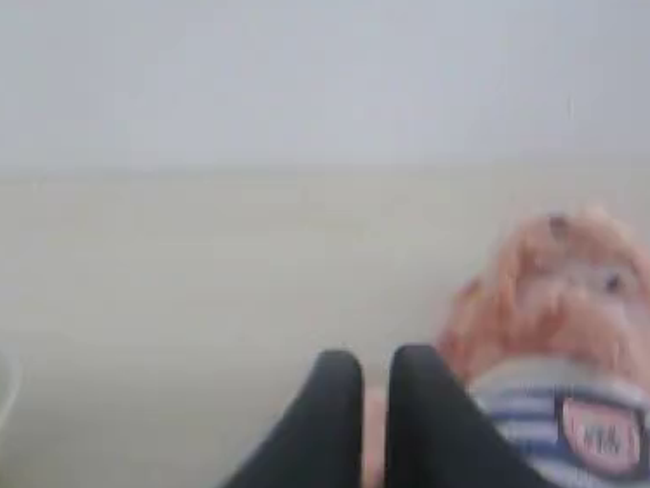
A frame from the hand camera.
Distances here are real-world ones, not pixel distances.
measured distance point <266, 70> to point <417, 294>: 23.3 centimetres
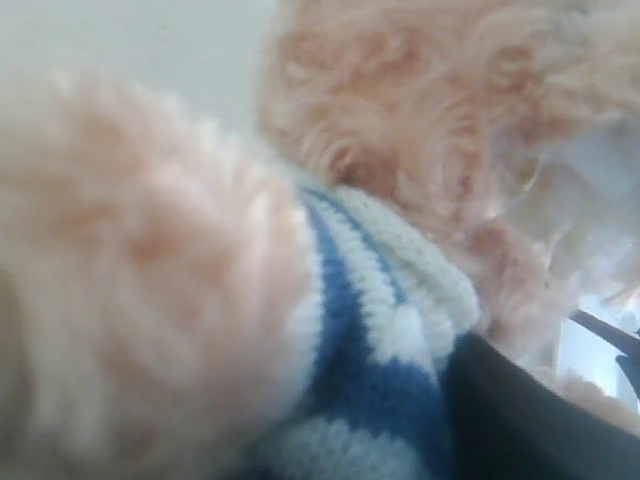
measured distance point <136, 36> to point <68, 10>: 3.0 centimetres
